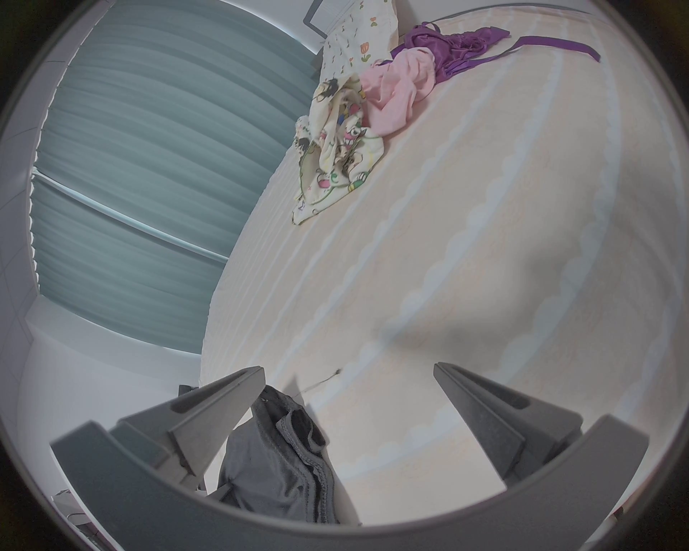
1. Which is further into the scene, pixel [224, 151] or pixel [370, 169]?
pixel [224, 151]
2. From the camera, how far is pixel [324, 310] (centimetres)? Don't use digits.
twenty-one centimetres
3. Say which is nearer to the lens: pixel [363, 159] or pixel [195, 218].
pixel [363, 159]
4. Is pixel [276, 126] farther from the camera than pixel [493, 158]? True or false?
true
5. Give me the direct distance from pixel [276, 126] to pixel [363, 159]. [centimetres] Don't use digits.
one hundred thirty-six centimetres
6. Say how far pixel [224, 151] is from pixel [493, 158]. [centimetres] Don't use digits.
one hundred fifty-seven centimetres
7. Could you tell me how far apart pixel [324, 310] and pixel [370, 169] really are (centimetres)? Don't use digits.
twenty centimetres
